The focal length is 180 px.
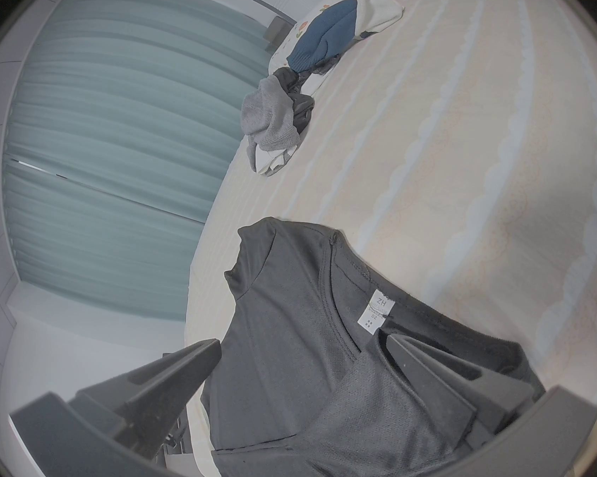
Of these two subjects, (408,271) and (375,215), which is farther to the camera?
(375,215)

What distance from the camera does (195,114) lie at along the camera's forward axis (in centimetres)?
111.6

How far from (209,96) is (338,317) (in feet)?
5.329

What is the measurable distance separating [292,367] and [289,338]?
34 millimetres

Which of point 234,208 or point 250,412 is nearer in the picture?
point 250,412

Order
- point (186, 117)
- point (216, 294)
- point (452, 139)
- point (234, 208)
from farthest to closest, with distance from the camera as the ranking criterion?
point (186, 117) > point (234, 208) > point (216, 294) > point (452, 139)

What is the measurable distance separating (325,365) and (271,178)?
0.367 m

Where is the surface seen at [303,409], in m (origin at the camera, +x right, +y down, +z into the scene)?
(0.005, 0.179, 0.145)

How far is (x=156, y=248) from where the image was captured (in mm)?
1537

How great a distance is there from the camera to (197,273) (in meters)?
0.996

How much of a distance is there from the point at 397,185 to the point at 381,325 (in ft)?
0.396

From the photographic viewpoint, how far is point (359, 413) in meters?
0.102

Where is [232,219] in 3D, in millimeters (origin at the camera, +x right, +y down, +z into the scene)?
(-218, -64, 587)

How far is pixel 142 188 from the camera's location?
1219mm

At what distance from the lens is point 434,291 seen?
0.104m

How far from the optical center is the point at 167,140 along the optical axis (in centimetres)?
113.1

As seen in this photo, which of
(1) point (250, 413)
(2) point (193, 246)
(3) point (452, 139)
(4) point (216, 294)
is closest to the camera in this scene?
(3) point (452, 139)

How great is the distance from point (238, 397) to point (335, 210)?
13.94 inches

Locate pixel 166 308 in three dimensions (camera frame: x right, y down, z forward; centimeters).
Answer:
(-175.5, 90.4, 199.2)

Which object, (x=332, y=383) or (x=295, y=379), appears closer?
(x=332, y=383)

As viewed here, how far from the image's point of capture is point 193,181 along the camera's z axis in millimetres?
1375

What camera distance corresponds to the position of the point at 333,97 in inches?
11.53

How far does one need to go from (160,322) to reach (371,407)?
9.683 ft
